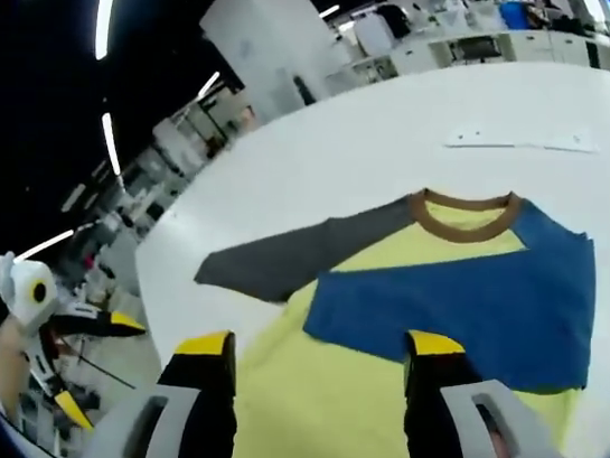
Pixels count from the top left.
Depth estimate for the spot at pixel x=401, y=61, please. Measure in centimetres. Approx. 164 cm.
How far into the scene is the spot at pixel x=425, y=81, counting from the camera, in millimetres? Approx. 607 mm.
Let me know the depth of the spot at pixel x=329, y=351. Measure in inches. Approx. 9 in.
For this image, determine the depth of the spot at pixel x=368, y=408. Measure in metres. Approx. 0.16 m.
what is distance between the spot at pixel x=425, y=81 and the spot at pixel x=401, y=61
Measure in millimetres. Approx. 1532 mm.
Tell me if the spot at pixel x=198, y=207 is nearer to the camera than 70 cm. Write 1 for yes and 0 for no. 0
